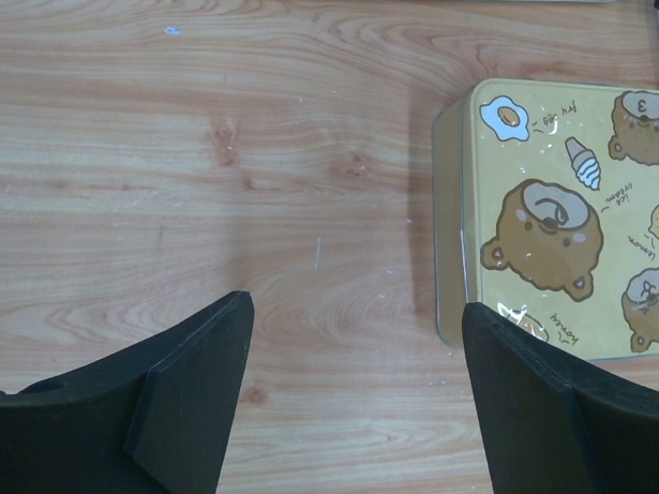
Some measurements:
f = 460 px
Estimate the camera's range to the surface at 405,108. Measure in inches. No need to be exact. 13 inches
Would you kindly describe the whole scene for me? The camera looks down at a light brown, wood-grained surface, with two dark gripper fingers reaching in from the bottom corners. On the right is a pale yellow box with rounded corners and a cartoon design, partly cut off by the edge of the photo. The rest of the surface is mostly clear.
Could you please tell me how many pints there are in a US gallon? Eight pints.
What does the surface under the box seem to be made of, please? It seems to be wood or a wood-effect laminate.
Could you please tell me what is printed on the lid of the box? It has cartoon brown bears, a fried egg and an ice cream cone, along with small handwritten-style lettering, on a pale yellow background.
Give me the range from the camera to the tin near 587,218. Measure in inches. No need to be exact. 12 inches
